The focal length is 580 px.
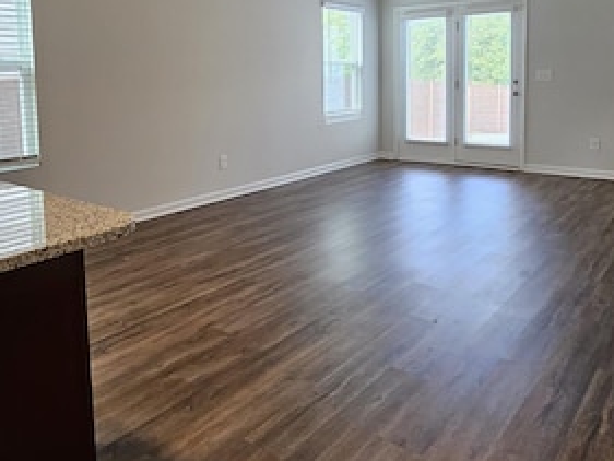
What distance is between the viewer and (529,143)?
653 centimetres

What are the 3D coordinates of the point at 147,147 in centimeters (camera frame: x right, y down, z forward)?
(-136, -74, 488)

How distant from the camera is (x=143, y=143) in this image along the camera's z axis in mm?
4837

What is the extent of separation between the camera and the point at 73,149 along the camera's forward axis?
14.2ft

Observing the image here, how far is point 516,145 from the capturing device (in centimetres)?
660

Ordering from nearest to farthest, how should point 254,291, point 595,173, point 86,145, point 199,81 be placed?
point 254,291
point 86,145
point 199,81
point 595,173

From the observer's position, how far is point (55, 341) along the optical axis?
1.62m

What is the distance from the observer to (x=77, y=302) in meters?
1.65

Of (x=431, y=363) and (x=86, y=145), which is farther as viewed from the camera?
(x=86, y=145)

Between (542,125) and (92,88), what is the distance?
4756 mm

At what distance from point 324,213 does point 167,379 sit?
109 inches

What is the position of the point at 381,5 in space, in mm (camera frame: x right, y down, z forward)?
(986, -2995, 7251)

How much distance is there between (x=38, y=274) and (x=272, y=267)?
7.66ft

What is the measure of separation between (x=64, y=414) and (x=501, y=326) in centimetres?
205

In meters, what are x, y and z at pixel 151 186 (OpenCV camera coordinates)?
(-1.34, -0.41, 5.01)

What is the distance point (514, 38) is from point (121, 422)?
18.9 ft

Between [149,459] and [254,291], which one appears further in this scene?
[254,291]

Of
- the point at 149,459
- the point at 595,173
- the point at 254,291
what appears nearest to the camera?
the point at 149,459

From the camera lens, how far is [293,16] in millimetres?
6052

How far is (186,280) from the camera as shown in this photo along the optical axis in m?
3.60

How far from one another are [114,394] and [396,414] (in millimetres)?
1099

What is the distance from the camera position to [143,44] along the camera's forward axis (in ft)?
15.2

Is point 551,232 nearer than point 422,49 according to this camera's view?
Yes
